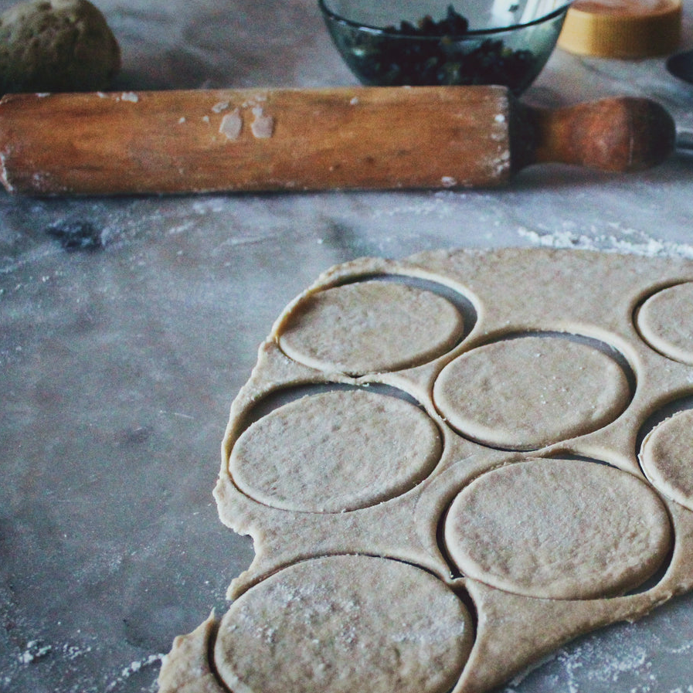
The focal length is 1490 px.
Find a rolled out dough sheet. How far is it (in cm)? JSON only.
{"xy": [511, 475], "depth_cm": 57.5}
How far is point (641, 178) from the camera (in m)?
0.782
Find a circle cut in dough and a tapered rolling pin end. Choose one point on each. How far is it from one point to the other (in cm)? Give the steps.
Circle cut in dough: at (344, 643), depth ≈ 51.6 cm
Tapered rolling pin end: at (595, 134), depth ≈ 75.4 cm
Gap across the image ≈ 24.0 cm
Depth gap = 75.4 − 51.6 = 23.8 cm
Straight-line distance = √(gap across the image² + depth gap²) = √(24.0² + 23.8²) = 33.8 cm
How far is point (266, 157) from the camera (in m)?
0.739
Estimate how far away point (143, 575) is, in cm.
54.5
